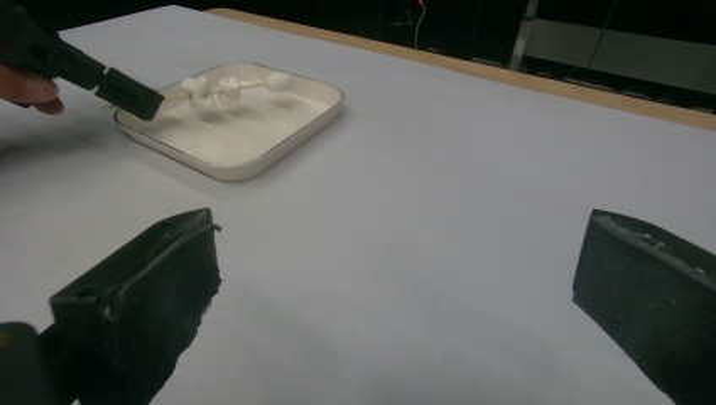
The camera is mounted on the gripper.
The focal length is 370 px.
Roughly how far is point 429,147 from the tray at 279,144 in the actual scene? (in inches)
5
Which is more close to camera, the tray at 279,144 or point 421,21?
tray at 279,144
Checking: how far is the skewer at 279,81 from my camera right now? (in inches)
14
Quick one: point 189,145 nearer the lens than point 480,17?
yes
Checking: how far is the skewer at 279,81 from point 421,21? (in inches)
64
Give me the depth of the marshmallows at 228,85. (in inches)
13
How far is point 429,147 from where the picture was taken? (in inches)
12
